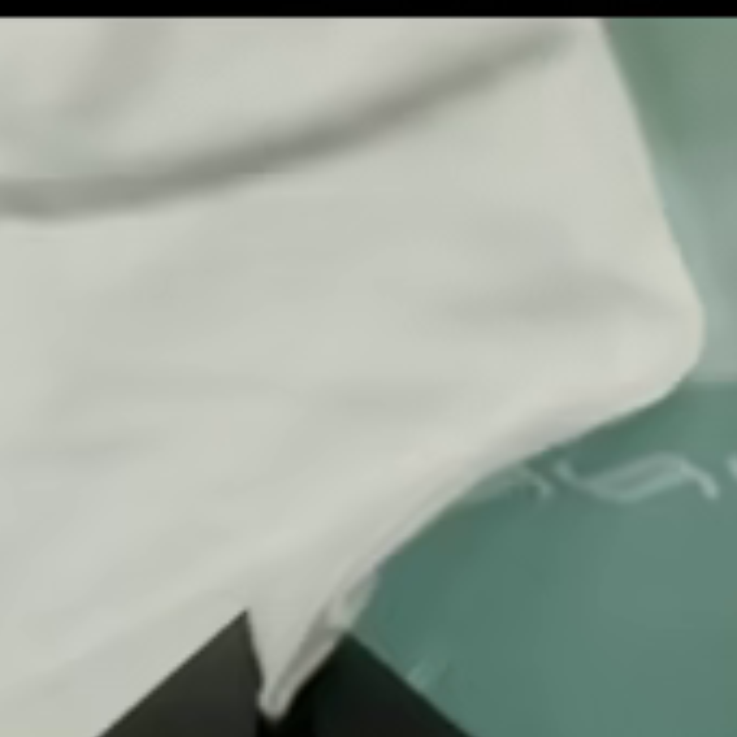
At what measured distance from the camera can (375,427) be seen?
0.742 feet

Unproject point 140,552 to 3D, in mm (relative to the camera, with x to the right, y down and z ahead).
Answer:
(-60, 49, 256)

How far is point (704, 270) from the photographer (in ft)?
0.66

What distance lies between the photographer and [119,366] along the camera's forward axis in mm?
243

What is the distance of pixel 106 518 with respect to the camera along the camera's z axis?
0.26 metres

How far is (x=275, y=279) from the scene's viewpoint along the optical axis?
228 millimetres

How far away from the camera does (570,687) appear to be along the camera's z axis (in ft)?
0.81

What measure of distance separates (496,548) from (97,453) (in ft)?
0.34

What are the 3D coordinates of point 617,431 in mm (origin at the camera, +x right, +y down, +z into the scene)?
(53, 14, 220)

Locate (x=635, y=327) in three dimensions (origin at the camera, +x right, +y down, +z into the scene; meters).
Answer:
(0.054, -0.008, 0.209)

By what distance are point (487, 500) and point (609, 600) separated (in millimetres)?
37

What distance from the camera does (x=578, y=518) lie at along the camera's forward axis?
22.9 centimetres

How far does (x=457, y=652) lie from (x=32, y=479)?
12.1 centimetres

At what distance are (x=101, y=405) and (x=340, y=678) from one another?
121mm

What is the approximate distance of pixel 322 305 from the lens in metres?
0.23

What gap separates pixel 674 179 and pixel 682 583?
9.0cm

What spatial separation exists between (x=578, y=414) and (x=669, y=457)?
0.02m

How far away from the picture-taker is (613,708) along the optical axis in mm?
243
